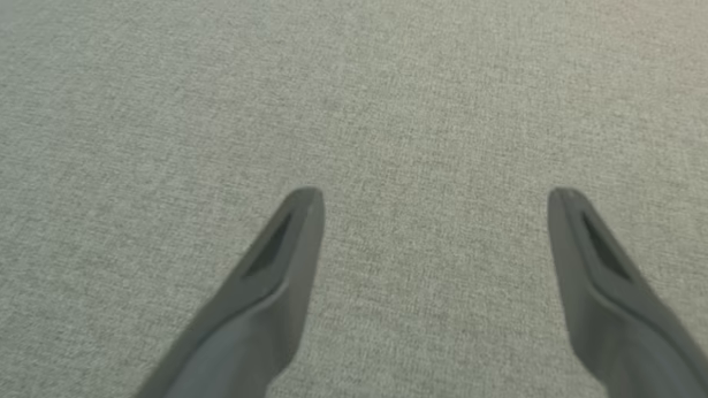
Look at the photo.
A string stretched from pixel (169, 181) to pixel (280, 284) would measure 14.4 cm.
Looking through the camera, pixel (169, 181) is about 21.5 cm away.
In the real scene, pixel (667, 185) and pixel (196, 38) are separated by 22.4 cm, point to point.
The real-world distance between pixel (197, 354) and pixel (672, 211) is approximately 20.3 cm.
Weighing pixel (672, 211) against pixel (280, 284) for camera distance, the nearer is pixel (280, 284).
Pixel (196, 38) sits 27.5 cm from the camera.
Of pixel (197, 354) and pixel (667, 185), the camera is farther from pixel (667, 185).
The camera sees pixel (488, 183) at a depth of 21.9 cm.
